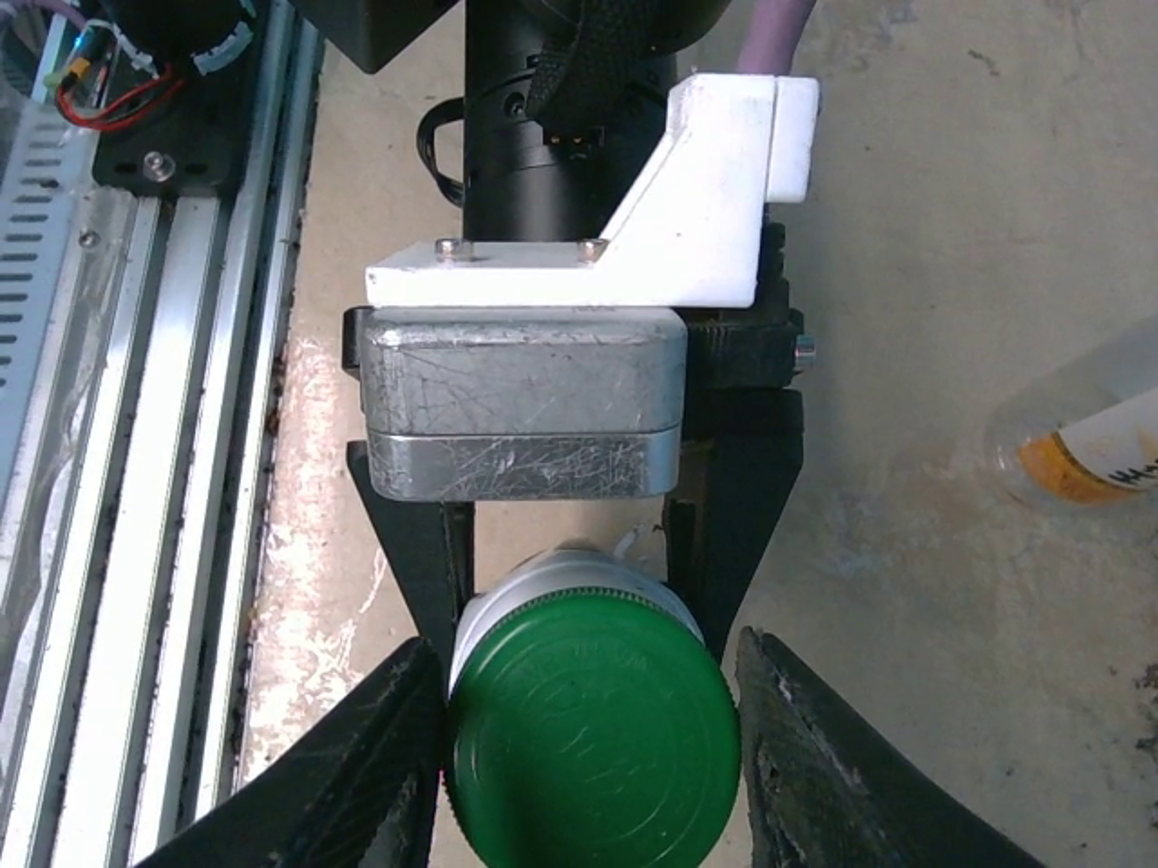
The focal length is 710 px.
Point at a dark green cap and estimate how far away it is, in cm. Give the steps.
Position in the image: (594, 733)
Opposite edges: (447, 707), (733, 707)
Apparent size = 733 - 447 = 286 px
Actual size ≈ 3.7 cm
Distance = focal length * actual size / apparent size = 710 * 3.7 / 286 = 9.2 cm
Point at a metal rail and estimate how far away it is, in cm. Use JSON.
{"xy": [163, 416], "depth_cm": 32.4}
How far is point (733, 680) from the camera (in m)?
0.273
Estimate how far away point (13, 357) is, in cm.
33.0
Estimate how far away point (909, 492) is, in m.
0.321
